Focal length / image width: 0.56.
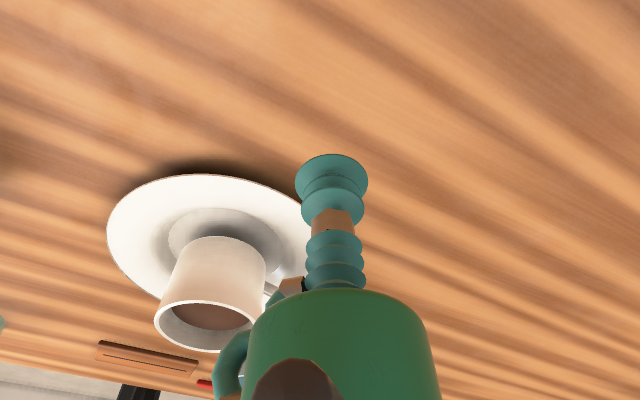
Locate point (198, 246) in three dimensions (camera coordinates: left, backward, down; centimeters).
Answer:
(9.9, -29.6, 3.8)

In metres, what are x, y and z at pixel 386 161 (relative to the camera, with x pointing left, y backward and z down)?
(-0.051, -0.279, -0.029)

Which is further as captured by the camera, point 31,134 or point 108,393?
point 108,393

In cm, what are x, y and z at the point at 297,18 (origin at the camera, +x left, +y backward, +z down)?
(1.3, -21.0, -10.5)

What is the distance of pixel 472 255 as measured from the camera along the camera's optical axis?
35.5 centimetres

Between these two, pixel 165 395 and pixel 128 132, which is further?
pixel 165 395

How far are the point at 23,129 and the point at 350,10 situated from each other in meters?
0.24

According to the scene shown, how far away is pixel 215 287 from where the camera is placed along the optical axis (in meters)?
0.27

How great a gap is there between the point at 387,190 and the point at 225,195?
0.424 ft

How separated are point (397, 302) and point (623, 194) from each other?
32.9 centimetres

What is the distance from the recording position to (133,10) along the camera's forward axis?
20.8cm

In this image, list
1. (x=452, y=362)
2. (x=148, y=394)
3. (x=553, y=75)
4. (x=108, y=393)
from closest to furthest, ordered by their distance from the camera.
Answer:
(x=553, y=75)
(x=452, y=362)
(x=148, y=394)
(x=108, y=393)

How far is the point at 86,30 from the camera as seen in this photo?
0.21 m

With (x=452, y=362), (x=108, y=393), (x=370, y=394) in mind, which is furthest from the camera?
(x=108, y=393)

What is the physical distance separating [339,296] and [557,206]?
0.31 m

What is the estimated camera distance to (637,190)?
0.30 metres

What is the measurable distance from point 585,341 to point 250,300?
0.46 metres

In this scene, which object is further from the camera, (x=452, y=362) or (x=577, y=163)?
(x=452, y=362)

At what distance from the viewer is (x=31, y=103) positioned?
0.809ft

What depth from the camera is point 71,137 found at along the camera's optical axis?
26.5cm

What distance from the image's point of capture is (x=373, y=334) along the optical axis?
0.07 meters

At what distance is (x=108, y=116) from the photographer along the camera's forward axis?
0.831ft

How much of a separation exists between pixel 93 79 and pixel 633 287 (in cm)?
53.5
